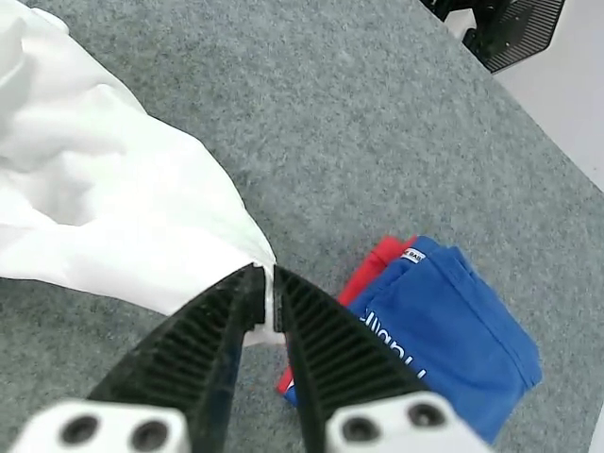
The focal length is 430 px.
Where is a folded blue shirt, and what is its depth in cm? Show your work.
Pixel: (453, 330)
Endpoints: (372, 250), (524, 394)
Size in the image = sqrt((524 - 372)**2 + (394 - 250)**2) = 209 px
Real size ~ 17.9 cm
Depth = focal length * real size / size in the image = 430 * 17.9 / 209 = 36.8 cm
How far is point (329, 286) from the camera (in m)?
0.370
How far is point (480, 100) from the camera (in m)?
0.466
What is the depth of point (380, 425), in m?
0.074
